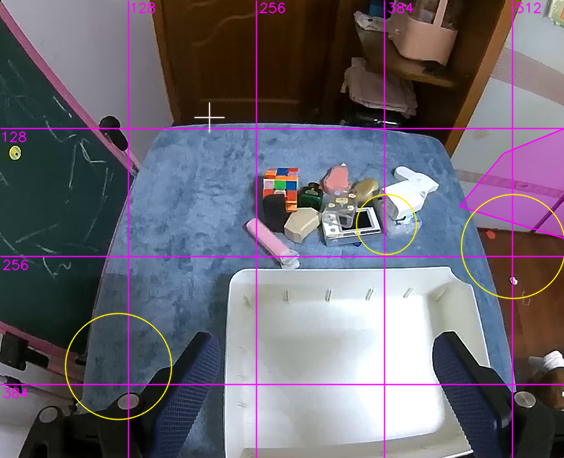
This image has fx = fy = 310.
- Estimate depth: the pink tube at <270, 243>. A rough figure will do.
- Around 47 centimetres.
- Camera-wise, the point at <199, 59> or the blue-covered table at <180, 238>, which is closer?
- Looks like the blue-covered table at <180, 238>.
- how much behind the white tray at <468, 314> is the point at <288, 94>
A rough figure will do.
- That's about 115 centimetres.
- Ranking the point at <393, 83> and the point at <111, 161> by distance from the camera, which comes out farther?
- The point at <393, 83> is further away.
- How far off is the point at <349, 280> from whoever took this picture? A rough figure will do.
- 39 centimetres.
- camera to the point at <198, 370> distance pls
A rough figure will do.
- 9 centimetres or so.
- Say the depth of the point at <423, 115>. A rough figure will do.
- Looks like 106 centimetres.
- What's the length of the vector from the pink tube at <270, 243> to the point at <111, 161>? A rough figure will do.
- roughly 50 centimetres
